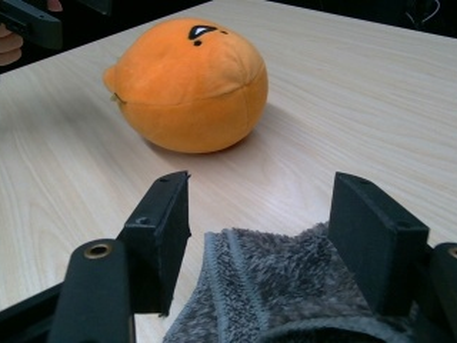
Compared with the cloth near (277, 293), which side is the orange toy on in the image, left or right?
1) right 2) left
2)
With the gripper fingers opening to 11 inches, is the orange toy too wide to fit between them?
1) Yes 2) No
2)
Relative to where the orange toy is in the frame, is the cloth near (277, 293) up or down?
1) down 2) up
1)
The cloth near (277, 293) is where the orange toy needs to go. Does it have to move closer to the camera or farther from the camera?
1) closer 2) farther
1)
